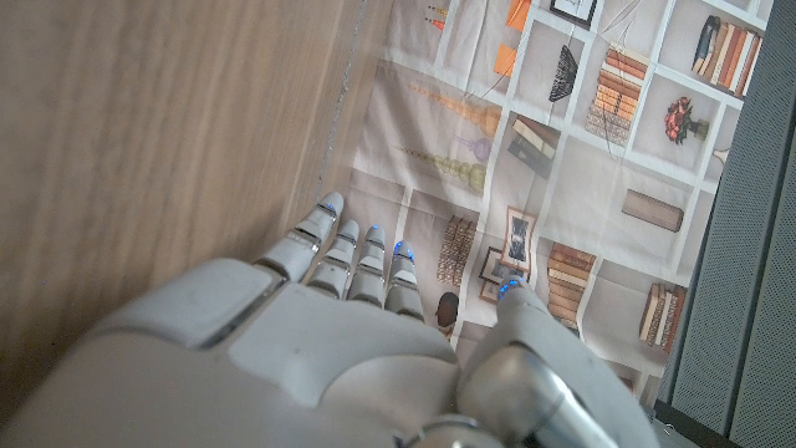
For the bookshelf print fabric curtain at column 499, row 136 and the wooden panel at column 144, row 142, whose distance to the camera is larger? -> It's the bookshelf print fabric curtain.
